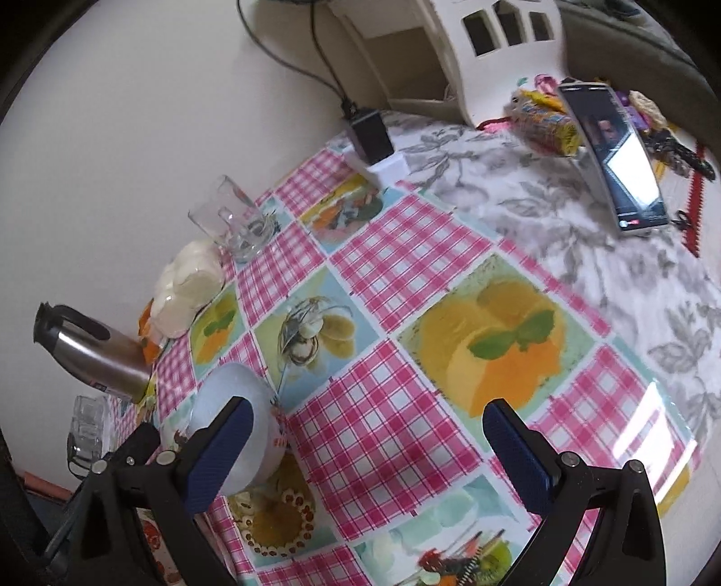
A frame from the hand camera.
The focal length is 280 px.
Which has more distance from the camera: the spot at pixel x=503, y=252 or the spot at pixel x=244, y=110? The spot at pixel x=244, y=110.
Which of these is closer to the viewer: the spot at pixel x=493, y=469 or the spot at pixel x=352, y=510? The spot at pixel x=493, y=469.
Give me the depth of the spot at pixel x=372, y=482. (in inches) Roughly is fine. ~7 in.
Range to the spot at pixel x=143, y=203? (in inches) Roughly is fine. ~15 in.
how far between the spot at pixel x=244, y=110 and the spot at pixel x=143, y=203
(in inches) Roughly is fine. ~10 in.
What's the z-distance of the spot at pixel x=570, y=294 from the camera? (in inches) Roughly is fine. ~7 in.
